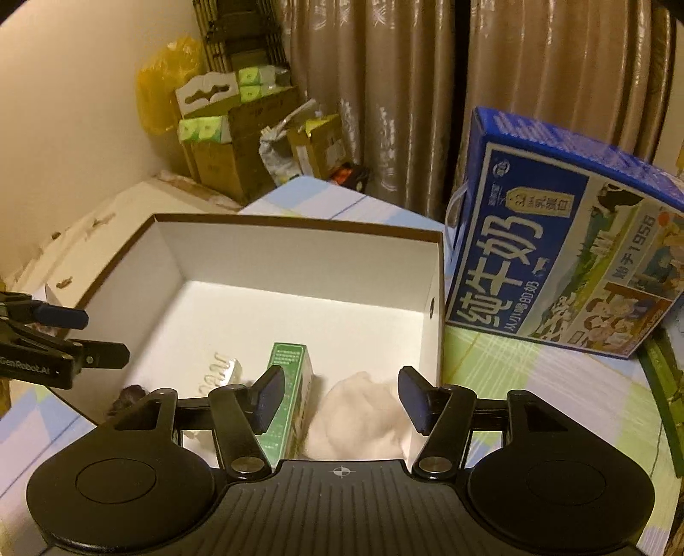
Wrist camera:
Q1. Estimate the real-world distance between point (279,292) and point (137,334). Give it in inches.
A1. It comes to 7.7 in.

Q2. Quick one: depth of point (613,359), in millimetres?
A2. I'd say 301 mm.

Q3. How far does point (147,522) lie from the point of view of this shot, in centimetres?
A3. I'd say 3.6 cm.

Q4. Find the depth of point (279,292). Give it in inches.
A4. 15.9 in or so.

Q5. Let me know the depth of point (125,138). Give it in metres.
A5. Roughly 1.203 m from the viewpoint.

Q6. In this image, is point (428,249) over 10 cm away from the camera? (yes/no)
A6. yes

